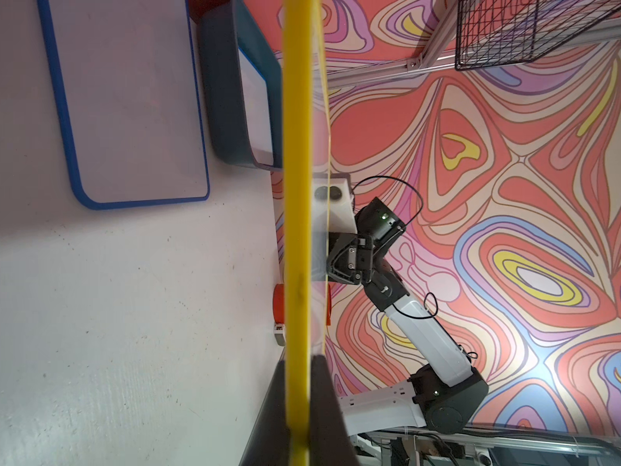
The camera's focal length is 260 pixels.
Which one is more distant from the lens: point (x=379, y=20) or point (x=339, y=386)?
Options: point (x=339, y=386) | point (x=379, y=20)
point (x=339, y=386)
Who's farther from the camera here, point (x=495, y=295) or point (x=103, y=185)?
Options: point (x=103, y=185) | point (x=495, y=295)
point (x=495, y=295)
I want to know how far point (x=495, y=295) is from point (x=103, y=185).
Options: 92.2 centimeters | 46.4 centimeters | 183.4 centimeters | 364.7 centimeters
92.2 centimeters
How far apart are point (x=216, y=336) and point (x=339, y=386) in real space, point to point?
Options: 107.0 centimeters | 62.5 centimeters | 36.5 centimeters
62.5 centimeters
